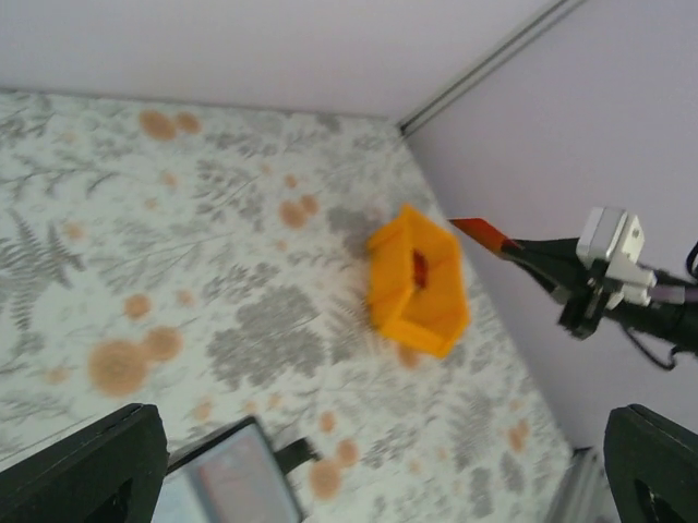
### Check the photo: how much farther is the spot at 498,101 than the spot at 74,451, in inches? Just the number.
30.4

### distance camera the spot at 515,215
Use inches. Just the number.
34.3

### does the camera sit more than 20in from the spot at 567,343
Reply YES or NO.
YES

